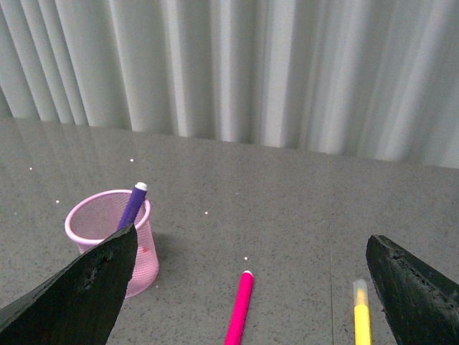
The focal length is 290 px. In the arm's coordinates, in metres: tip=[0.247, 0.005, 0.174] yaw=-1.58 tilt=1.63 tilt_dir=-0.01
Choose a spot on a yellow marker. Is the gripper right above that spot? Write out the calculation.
Yellow marker: pixel (362, 316)
Where the gripper would land: below the image
Gap right in the image: about 0.126 m
Gap up in the image: about 0.121 m
Image right, in the arm's axes = (cos(yaw), sin(yaw)) = (cos(-1.58), sin(-1.58)) = (-0.009, -1.000)
Image up, in the arm's axes = (-sin(yaw), cos(yaw)) = (1.000, -0.009)
Move = gap right * image right + gap up * image up = 0.126 * (-0.009, -1.000) + 0.121 * (1.000, -0.009) = (0.120, -0.127) m
Target = tip + move = (0.247, 0.005) + (0.120, -0.127) = (0.367, -0.122) m
Length of the move = sqrt(0.120^2 + (-0.127)^2) = 0.175 m
Lined up (within 0.02 m)? 0.175 >= 0.02, so no
